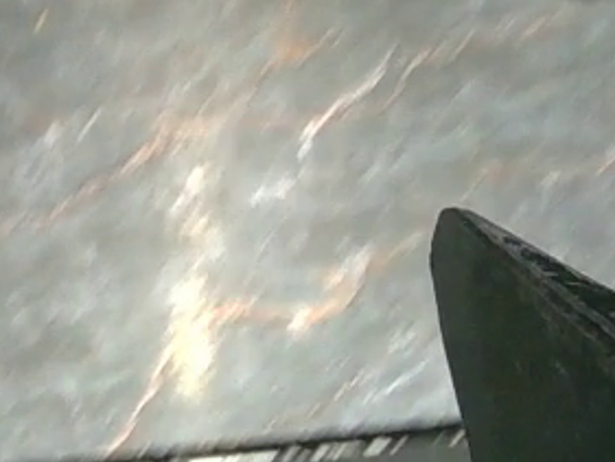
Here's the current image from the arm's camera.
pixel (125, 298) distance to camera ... 299 mm
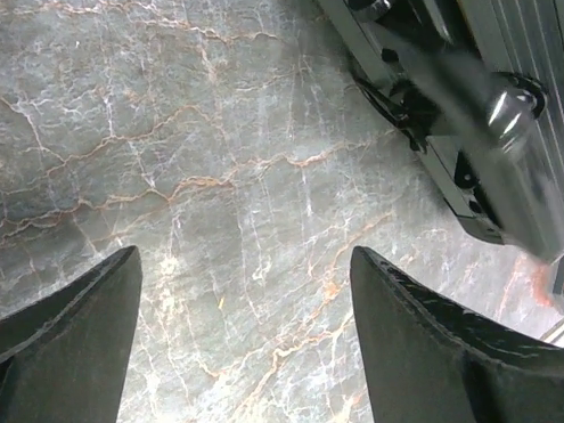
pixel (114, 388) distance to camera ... 118 mm
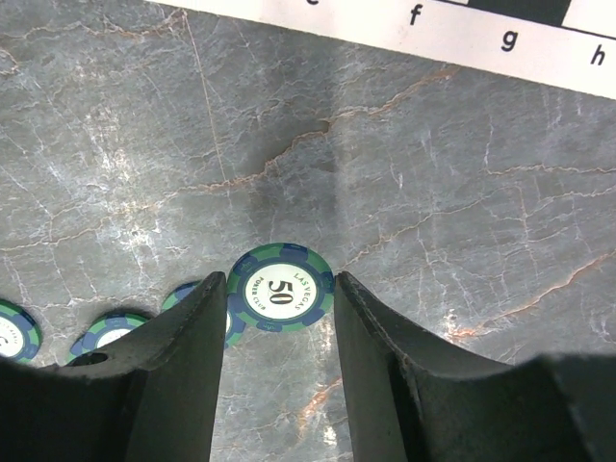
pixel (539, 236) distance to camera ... 196 mm
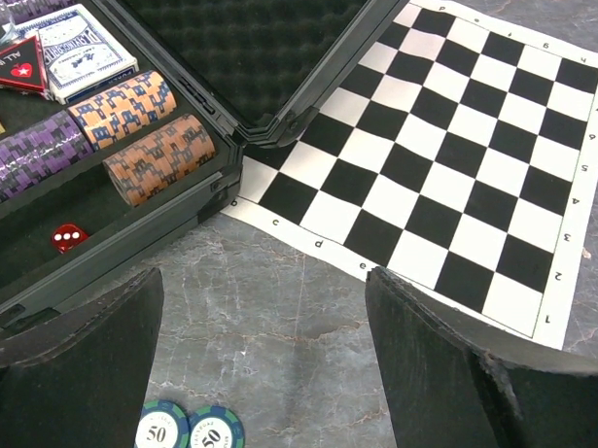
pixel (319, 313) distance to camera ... 302 mm
